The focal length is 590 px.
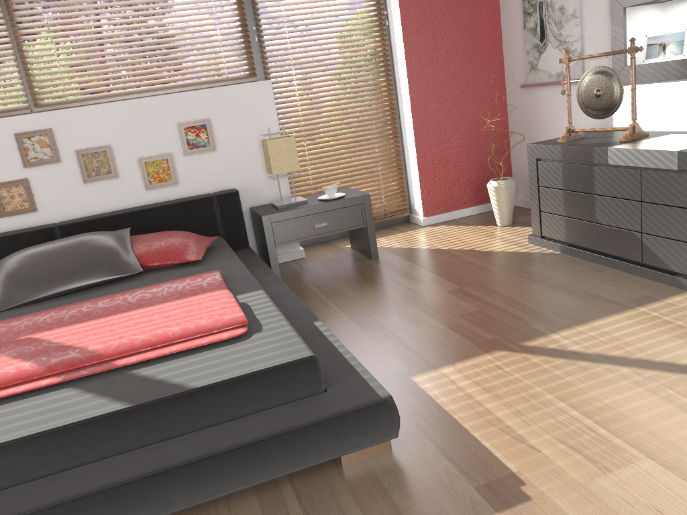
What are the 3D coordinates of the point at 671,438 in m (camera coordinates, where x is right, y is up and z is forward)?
(0.91, -0.50, 1.65)

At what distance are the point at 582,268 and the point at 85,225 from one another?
9.12 feet

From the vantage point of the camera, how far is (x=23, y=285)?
2.83 metres

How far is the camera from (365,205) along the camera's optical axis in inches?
147

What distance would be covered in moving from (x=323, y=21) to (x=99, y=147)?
68.3 inches

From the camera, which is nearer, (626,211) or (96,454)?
(96,454)

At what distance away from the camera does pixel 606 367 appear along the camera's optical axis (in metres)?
2.08

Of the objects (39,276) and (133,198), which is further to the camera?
(133,198)

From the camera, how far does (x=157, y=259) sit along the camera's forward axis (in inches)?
121

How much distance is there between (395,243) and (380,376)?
6.45 ft

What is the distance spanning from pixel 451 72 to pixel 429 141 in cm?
52

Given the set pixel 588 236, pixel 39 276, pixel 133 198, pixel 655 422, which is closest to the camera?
pixel 655 422

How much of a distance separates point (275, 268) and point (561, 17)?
2392 millimetres

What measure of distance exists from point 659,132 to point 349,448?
2.49 meters

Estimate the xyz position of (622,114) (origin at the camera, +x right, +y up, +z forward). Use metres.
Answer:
(1.64, 0.84, 3.48)

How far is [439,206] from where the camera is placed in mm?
4519

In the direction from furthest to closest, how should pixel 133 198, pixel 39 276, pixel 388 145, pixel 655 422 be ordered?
pixel 388 145
pixel 133 198
pixel 39 276
pixel 655 422

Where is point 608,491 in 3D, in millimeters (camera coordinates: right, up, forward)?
(662, -587, 1489)

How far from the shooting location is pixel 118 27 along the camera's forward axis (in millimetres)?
3730

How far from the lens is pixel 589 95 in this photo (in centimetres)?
320

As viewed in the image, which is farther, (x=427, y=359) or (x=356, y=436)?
(x=427, y=359)

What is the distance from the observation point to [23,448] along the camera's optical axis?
1.57 meters

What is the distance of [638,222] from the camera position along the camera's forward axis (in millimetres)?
2814
